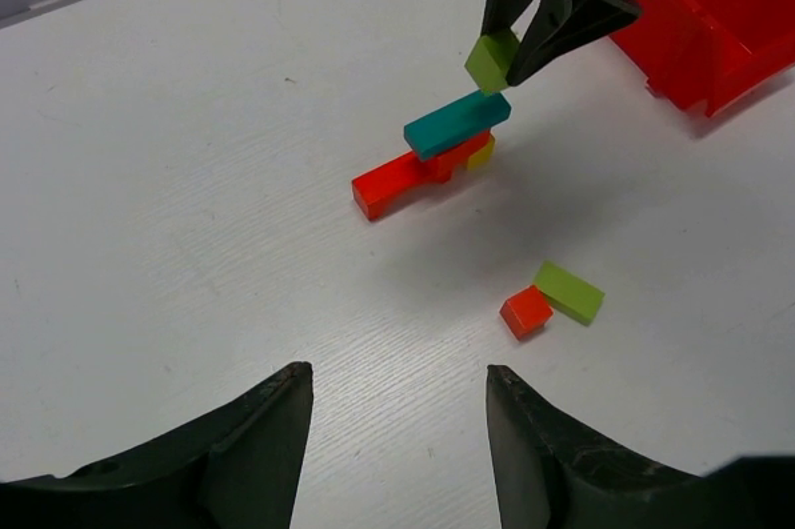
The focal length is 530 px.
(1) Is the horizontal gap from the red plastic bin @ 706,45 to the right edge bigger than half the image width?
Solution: no
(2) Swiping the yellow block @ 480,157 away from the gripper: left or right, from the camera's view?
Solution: right
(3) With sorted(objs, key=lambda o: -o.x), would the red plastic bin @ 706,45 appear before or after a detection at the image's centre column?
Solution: before
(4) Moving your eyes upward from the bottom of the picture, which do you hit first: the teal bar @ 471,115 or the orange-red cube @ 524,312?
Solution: the orange-red cube
